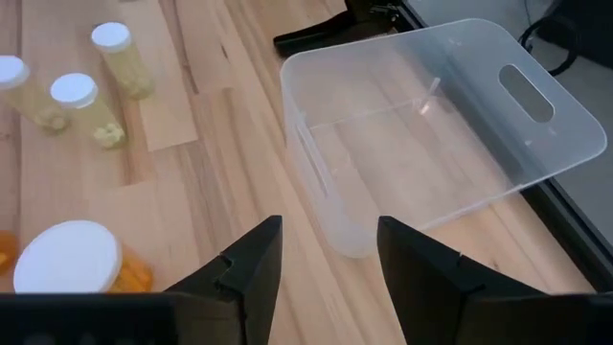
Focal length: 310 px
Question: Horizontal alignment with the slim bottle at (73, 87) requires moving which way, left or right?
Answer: Left.

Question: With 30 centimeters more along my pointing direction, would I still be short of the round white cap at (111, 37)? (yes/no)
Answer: No.

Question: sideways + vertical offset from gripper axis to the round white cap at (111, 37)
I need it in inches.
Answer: Left: 6.2 inches; up: 2.8 inches.

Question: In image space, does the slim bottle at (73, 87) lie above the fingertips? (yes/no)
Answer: Yes.

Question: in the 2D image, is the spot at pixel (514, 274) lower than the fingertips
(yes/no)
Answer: Yes.

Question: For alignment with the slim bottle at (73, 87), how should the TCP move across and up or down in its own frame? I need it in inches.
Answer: Left: 6.6 inches; up: 1.5 inches.

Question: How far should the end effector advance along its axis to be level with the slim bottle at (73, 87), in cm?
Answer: 11.9 centimeters.

